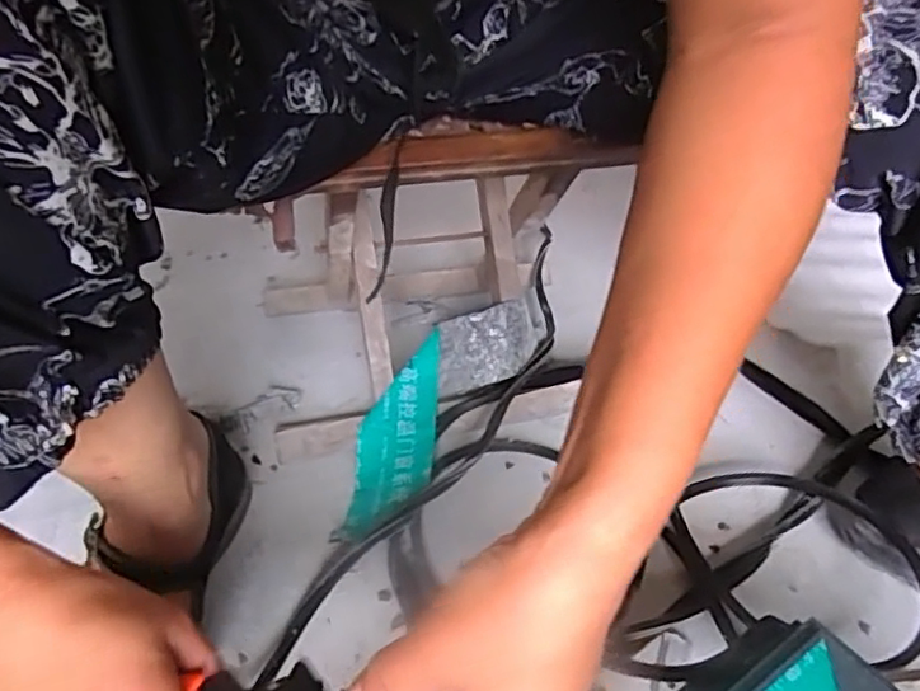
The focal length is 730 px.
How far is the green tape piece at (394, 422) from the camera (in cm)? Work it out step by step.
Edges: (437, 328), (336, 538)
Physical size ≈ 19.2 cm
Size in pixels = √((437 − 336)² + (538 − 328)²) = 233 px
Distance from the camera = focal length × physical size ÷ size in pixels = 730 × 19.2 ÷ 233 = 60.2 cm
